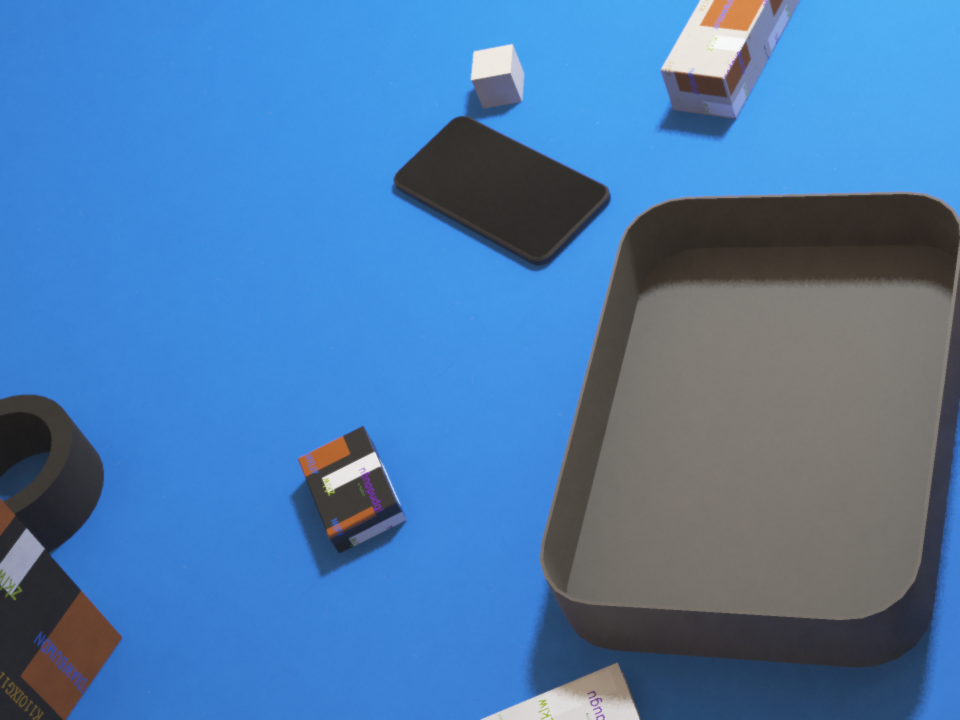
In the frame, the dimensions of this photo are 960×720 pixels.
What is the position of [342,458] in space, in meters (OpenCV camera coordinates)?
(-0.088, 0.063, 1.242)

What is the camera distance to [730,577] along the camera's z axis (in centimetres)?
112.0

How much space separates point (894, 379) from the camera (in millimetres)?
1171

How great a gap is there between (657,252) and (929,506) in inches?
11.74

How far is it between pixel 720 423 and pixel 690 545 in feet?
0.290

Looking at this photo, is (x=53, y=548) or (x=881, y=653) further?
(x=53, y=548)

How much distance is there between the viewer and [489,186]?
1373mm

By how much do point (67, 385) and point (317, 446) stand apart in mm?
222

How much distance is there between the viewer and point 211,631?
1216 mm

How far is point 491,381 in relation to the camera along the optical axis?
4.173ft

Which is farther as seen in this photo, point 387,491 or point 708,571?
point 387,491

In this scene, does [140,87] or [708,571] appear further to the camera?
[140,87]

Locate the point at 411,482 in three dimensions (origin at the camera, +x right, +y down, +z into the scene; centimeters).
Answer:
(-4.4, 7.9, 124.0)

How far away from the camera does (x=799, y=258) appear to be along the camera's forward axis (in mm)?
1252

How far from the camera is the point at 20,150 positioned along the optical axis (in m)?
1.579

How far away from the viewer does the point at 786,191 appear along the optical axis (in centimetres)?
129.5

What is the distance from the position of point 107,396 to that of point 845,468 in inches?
21.05
